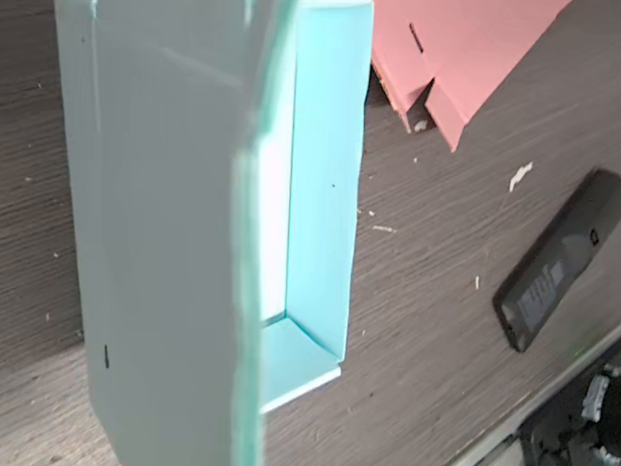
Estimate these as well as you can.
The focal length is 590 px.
What distance separates pixel [511, 169] from the camera in centimeters? Leave out the unit.
46.6
depth from camera for pixel [533, 80]
Measure in centimeters. Leave out the unit.
48.4
Determine whether pixel [50, 124] is positioned at a distance of less than 40 cm from the camera.
Yes
Of the two, pixel [372, 384] and pixel [37, 380], which is closest to the camera?
pixel [37, 380]
What depth would a depth sensor at the camera report for pixel [513, 11] in centimeters? Leave out the unit.
46.2
Roughly how far is pixel [511, 169] from pixel [50, 124] in the actual scene in centimeters? Leave out the unit.
33.9
the camera and pixel [399, 33] more than 24 cm apart?
Yes
If I drew a straight line from pixel [37, 380] to pixel [533, 80], how long would it be in centimeters? Leave out the unit.
41.0
